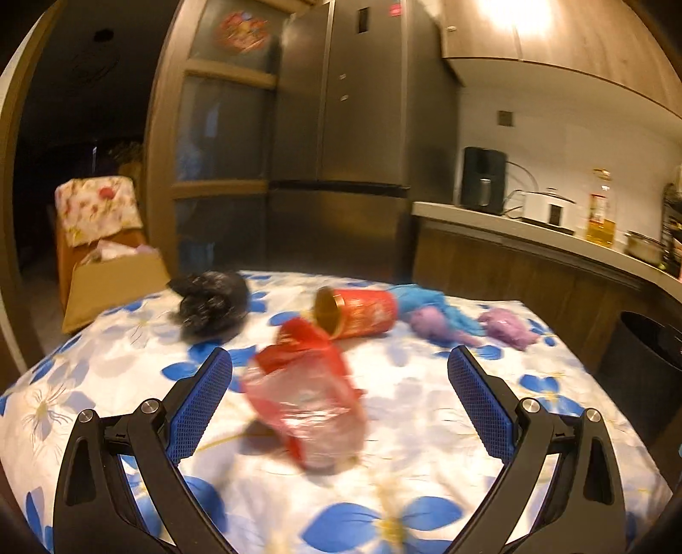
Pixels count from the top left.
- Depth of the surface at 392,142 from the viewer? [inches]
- Somewhere near 31.0 inches.
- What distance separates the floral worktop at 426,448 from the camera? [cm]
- Around 16.4 centimeters.
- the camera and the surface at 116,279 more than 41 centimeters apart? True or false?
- True
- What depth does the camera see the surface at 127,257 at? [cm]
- The surface at 127,257 sits about 72.0 centimeters away.
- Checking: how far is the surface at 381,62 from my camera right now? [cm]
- About 70.7 centimeters from the camera.
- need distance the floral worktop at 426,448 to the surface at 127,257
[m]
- Somewhere around 1.022 meters.
